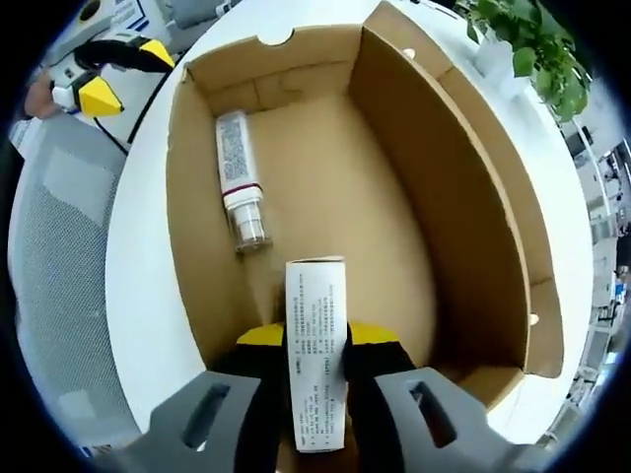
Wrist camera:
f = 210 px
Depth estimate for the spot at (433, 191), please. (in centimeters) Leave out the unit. 13.2
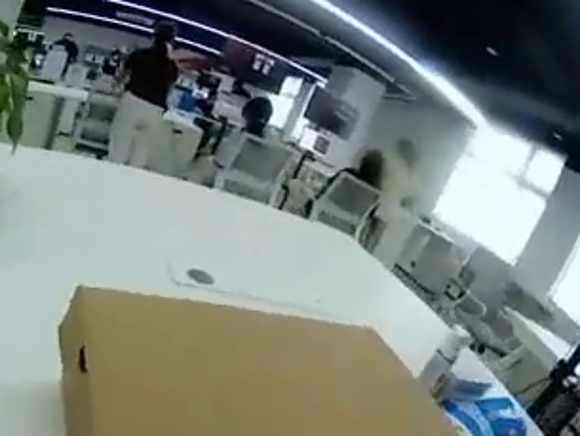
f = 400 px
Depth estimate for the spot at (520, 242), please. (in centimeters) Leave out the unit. 402.8
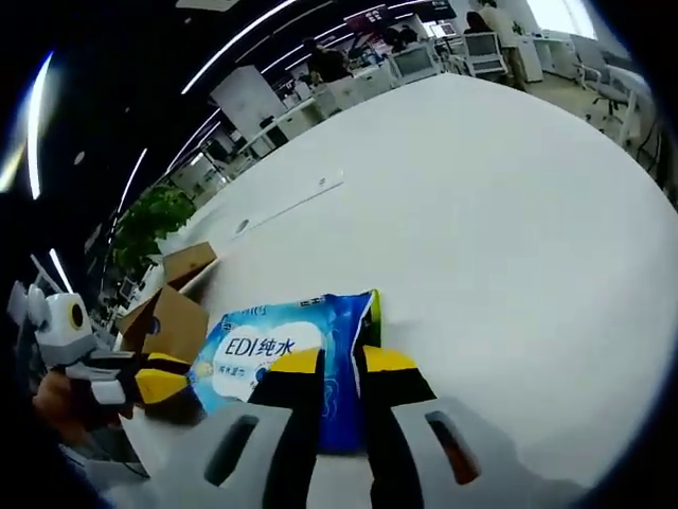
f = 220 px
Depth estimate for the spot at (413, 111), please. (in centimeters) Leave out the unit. 41.4
